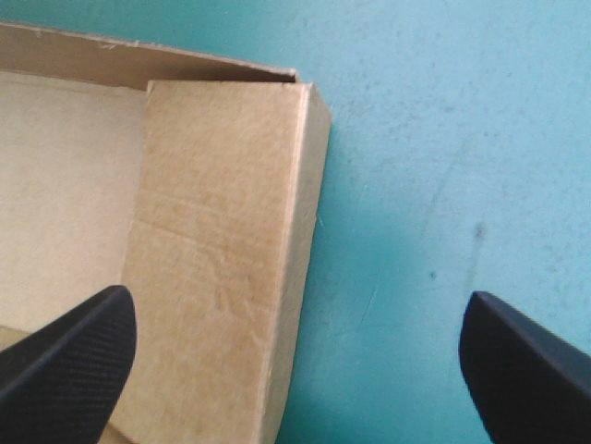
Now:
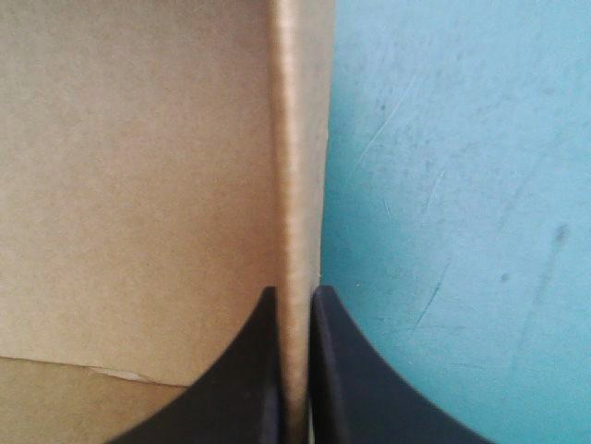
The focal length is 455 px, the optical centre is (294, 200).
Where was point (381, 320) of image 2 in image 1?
[328, 325]
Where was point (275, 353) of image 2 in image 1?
on the gripper
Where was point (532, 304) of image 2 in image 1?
[460, 298]
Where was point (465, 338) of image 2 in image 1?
[404, 334]
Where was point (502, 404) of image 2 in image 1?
[445, 394]
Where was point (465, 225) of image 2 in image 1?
[392, 231]
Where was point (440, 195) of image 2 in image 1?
[367, 207]
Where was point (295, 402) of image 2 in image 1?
moved
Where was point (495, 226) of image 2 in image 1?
[418, 230]
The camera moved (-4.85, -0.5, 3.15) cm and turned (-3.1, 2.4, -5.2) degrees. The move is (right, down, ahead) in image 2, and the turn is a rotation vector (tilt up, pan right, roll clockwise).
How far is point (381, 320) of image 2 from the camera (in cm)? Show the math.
In image 1: (328, 325)
Lens distortion: small
Without the rotation = (328, 325) rotated by (3.1, -2.4, 5.2) degrees = (298, 300)
Disparity in x = 298 - 381 = -83 px
Pixels from centre = 298 - 294 = 4 px
Depth = (focal length × move right - pixels from centre × move ahead) / disparity = (455 × (-4.85) - 4 × 3.15) / (-83) = (-2206.75 - 12.6) / (-83) = -2219.35 / (-83) = 26.7 cm
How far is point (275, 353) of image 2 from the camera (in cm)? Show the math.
In image 1: it moves with the camera, so can't triangulate
Depth by eye ≈ 8.6 cm
